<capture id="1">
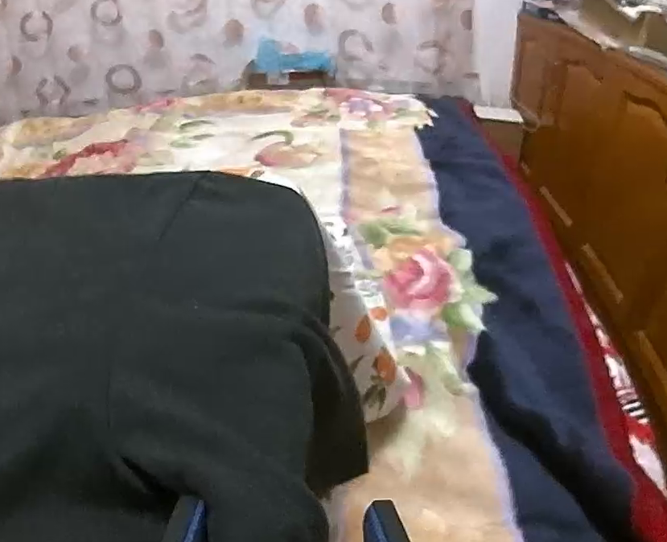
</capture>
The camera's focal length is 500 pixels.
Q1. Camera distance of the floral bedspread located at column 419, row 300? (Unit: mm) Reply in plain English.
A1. The depth is 597 millimetres.

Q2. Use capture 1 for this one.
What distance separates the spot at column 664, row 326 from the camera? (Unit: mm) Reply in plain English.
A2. About 1021 millimetres.

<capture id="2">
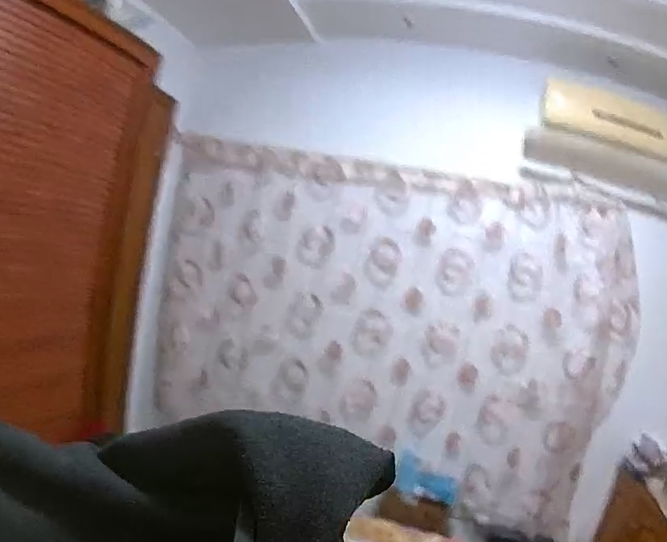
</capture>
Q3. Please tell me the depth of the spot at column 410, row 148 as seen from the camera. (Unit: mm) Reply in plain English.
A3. It's 2231 millimetres away.

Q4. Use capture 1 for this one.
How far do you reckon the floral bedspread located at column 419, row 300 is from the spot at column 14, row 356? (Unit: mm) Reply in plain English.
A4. About 500 millimetres apart.

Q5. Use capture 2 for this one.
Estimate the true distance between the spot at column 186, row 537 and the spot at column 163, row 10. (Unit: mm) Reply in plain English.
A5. Roughly 2686 millimetres.

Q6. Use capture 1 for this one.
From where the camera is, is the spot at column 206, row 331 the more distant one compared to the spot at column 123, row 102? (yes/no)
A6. No

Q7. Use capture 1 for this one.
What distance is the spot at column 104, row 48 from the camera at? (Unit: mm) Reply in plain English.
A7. Its depth is about 1738 millimetres.

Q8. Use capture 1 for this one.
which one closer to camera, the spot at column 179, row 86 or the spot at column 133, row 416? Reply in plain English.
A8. That would be the spot at column 133, row 416.

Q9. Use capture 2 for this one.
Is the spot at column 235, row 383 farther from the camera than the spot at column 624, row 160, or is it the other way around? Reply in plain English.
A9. Looks like the spot at column 235, row 383.

